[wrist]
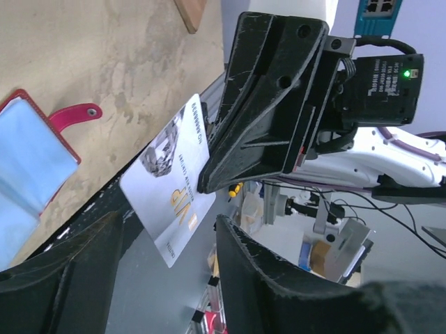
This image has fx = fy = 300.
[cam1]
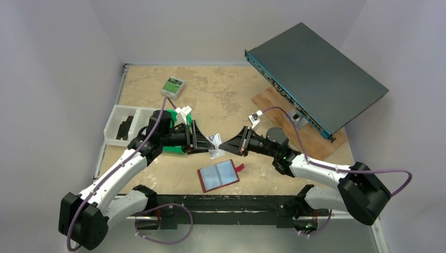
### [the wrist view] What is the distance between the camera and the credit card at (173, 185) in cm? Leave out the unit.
13.9

